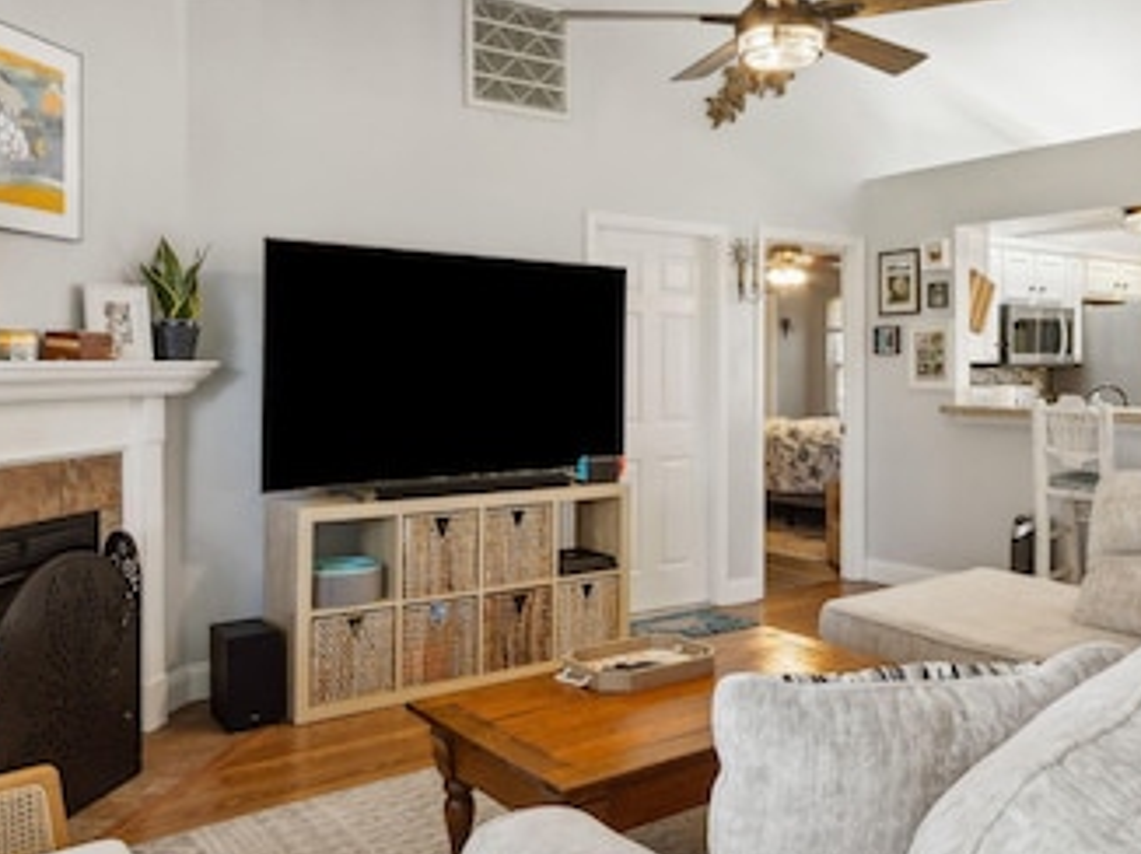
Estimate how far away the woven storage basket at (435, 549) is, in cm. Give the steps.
Opposite edges: (438, 512), (438, 596)
True size ≈ 32.0 cm
Size in pixels = 596 − 512 = 84 px
Focal length ≈ 1080 px
Distance from the camera = focal length × true size ÷ size in pixels = 1080 × 32.0 ÷ 84 = 411.4 cm
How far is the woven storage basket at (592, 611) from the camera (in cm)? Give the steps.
Opposite edges: (584, 577), (584, 651)
True size ≈ 31.2 cm
Size in pixels = 651 − 577 = 74 px
Distance from the camera = focal length × true size ÷ size in pixels = 1080 × 31.2 ÷ 74 = 455.4 cm
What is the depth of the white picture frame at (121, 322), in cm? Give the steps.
Opposite edges: (117, 283), (117, 359)
True size ≈ 24.6 cm
Size in pixels = 359 − 283 = 76 px
Distance from the camera = focal length × true size ÷ size in pixels = 1080 × 24.6 ÷ 76 = 349.6 cm
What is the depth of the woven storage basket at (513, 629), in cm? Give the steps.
Opposite edges: (517, 589), (517, 668)
True size ≈ 31.9 cm
Size in pixels = 668 − 589 = 79 px
Distance from the camera = focal length × true size ÷ size in pixels = 1080 × 31.9 ÷ 79 = 436.1 cm
